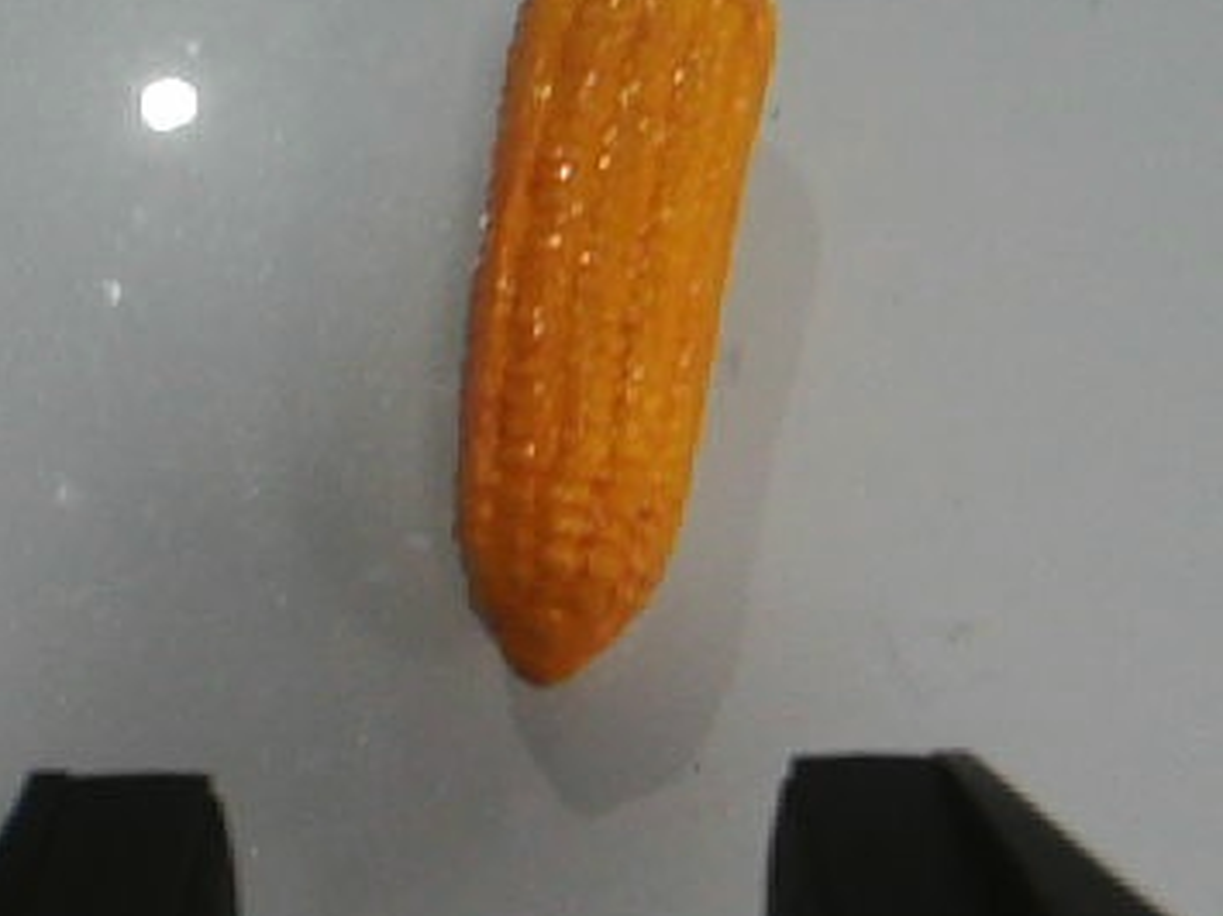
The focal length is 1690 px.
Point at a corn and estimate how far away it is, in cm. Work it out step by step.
Location: (642, 43)
Opposite edges: (477, 277), (718, 323)
Size in pixels = √((718 − 477)² + (323 − 277)²) = 245 px
Physical size ≈ 4.0 cm
Depth = focal length × physical size / size in pixels = 1690 × 4.0 / 245 = 27.6 cm
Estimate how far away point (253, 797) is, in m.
0.29
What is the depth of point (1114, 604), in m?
0.29
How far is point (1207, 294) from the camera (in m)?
0.31
